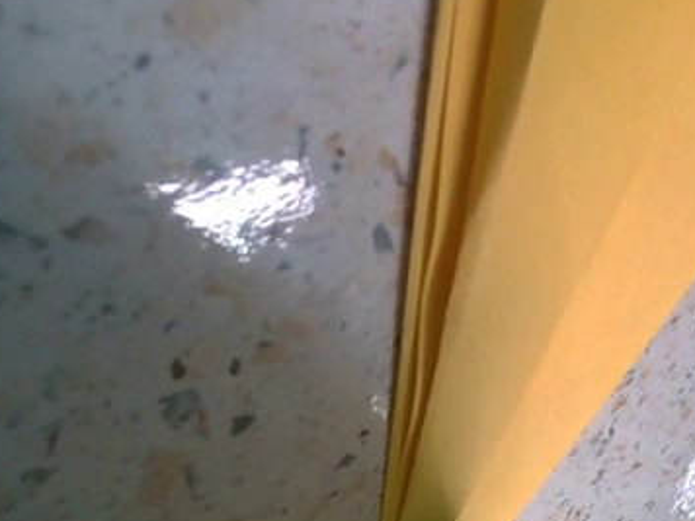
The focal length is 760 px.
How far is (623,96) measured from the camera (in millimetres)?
73

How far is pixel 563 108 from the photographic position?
0.225 ft

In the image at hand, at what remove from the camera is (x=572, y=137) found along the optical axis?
71 mm

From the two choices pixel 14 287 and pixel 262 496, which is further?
pixel 262 496

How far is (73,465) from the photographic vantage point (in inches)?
2.20

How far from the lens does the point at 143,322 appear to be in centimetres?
5.4

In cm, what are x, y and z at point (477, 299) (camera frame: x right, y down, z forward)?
(1.3, 0.4, 7.3)

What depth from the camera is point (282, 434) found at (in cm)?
6.7

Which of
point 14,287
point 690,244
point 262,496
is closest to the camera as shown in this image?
point 14,287

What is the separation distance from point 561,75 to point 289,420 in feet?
0.127

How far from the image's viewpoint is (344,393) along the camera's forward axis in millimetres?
70

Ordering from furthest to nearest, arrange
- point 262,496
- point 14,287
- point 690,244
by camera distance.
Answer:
point 690,244 → point 262,496 → point 14,287

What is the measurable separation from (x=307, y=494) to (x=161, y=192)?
0.035 m

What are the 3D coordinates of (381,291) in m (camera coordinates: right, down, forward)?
(0.003, 0.003, 0.067)

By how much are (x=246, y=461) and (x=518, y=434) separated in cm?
3.9

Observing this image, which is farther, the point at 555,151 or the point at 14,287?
the point at 555,151

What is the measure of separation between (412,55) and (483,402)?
0.132ft

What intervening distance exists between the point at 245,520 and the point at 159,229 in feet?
0.100

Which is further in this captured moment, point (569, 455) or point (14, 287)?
point (569, 455)

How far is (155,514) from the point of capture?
62mm

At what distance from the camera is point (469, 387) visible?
0.259 feet

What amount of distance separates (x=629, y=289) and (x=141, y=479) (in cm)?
6.3

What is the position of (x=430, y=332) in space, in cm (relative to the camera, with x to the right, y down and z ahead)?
(0.8, 0.7, 7.2)
